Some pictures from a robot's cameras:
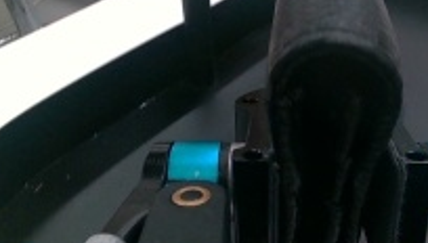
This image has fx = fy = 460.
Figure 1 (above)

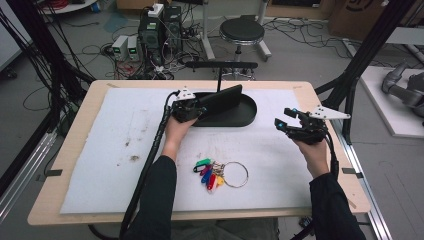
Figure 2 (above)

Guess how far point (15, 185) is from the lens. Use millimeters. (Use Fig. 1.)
About 179 mm from the camera.
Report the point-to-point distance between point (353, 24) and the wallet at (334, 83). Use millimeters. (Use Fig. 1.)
Around 9 mm, point to point.
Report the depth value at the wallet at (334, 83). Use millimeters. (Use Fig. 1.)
Its depth is about 68 mm.
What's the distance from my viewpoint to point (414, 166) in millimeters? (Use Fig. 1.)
Roughly 74 mm from the viewpoint.
